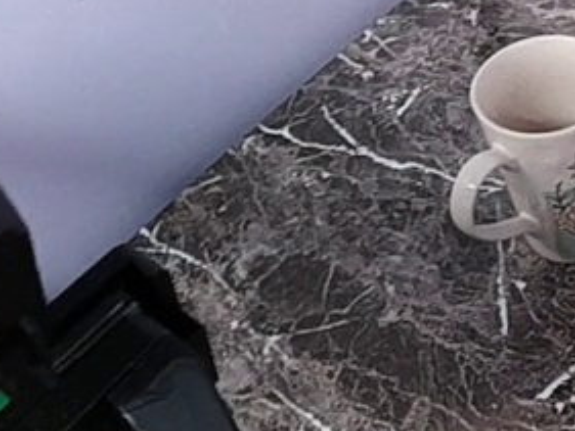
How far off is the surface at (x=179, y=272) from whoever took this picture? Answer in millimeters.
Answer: Approx. 637 millimeters
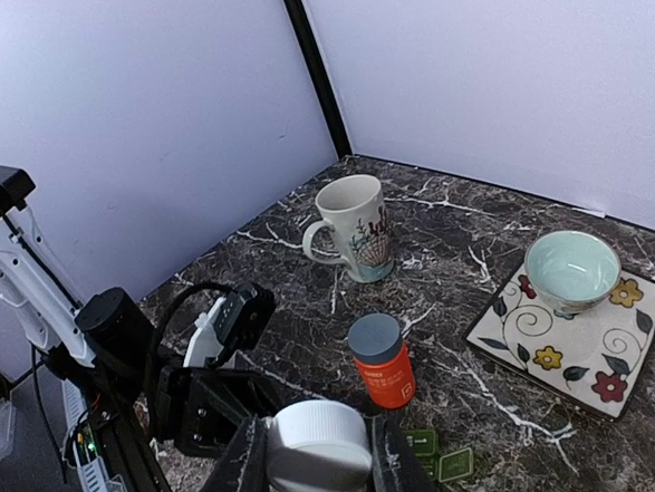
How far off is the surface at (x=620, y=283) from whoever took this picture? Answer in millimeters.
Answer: Approx. 392 millimeters
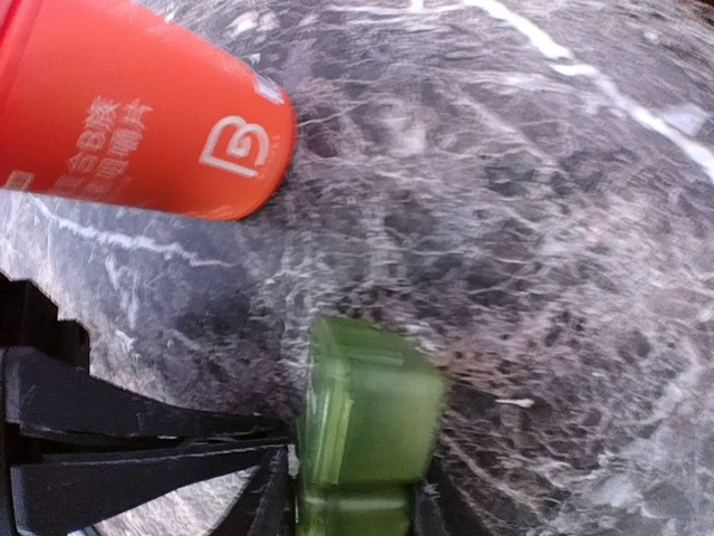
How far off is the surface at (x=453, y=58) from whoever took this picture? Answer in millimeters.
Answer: Approx. 92 millimeters
